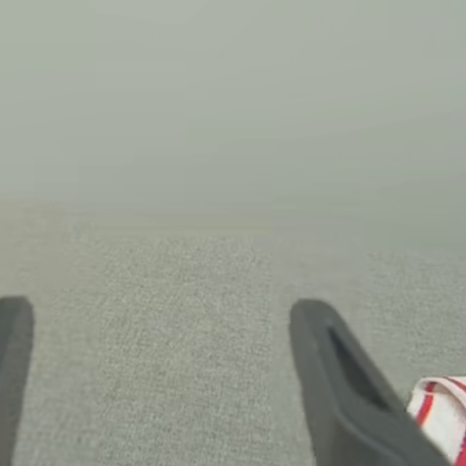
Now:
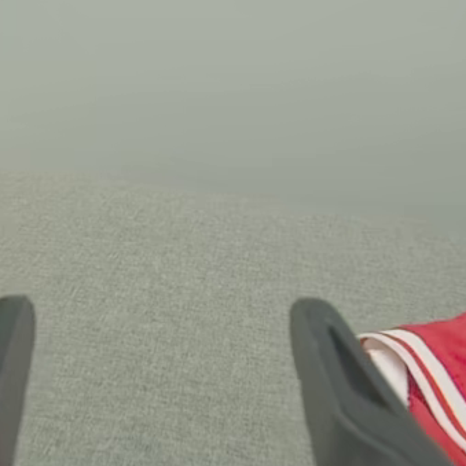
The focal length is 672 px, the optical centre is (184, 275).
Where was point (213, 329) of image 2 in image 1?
[277, 373]
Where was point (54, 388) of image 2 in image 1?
[124, 434]
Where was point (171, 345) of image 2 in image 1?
[236, 390]
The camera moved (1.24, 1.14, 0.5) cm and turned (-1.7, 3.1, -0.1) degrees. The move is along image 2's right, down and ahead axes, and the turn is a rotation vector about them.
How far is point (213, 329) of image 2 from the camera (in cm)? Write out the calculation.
Match in image 1: (277, 373)
Lens distortion: small
Without the rotation = (277, 373) rotated by (1.7, -3.1, 0.1) degrees = (240, 352)
Shift in x = 240 - 213 = 27 px
Pixels from centre = 240 - 184 = 56 px
Depth = (focal length * move right - pixels from centre * move ahead) / shift = (672 * 1.24 - 56 * 0.5) / 27 = (833.28 - 28) / 27 = 805.28 / 27 = 29.8 cm
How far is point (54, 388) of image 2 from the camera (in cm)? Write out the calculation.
Match in image 1: (124, 434)
Lens distortion: small
Without the rotation = (124, 434) rotated by (1.7, -3.1, 0.1) degrees = (87, 414)
Shift in x = 87 - 54 = 33 px
Pixels from centre = 87 - 184 = -97 px
Depth = (focal length * move right - pixels from centre * move ahead) / shift = (672 * 1.24 - (-97) * 0.5) / 33 = (833.28 - (-48.5)) / 33 = 881.78 / 33 = 26.7 cm
